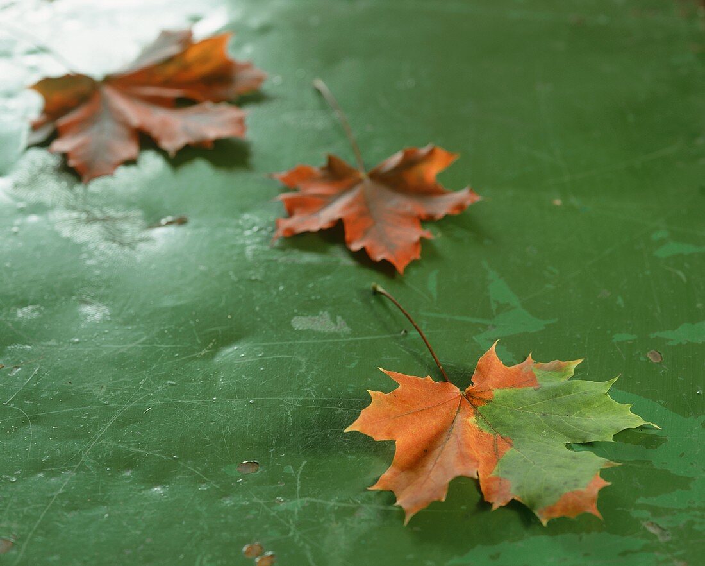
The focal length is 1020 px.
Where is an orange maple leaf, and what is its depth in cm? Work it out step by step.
Position in the image: (498, 436)
Endpoints: (347, 429), (654, 425)
Size in pixels = √((654 - 347)² + (429 - 425)²) = 307 px
Physical size ≈ 11.7 cm
Depth = focal length · physical size / size in pixels = 1020 · 11.7 / 307 = 38.9 cm
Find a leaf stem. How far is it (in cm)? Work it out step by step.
Position in the image: (413, 322)
Endpoints: (375, 283), (450, 382)
Size in pixels = √((450 - 375)² + (382 - 283)²) = 124 px
Physical size ≈ 5.5 cm
Depth = focal length · physical size / size in pixels = 1020 · 5.5 / 124 = 45.2 cm
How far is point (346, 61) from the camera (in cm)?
60.9
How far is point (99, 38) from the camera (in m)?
0.616
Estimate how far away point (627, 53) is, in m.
0.610
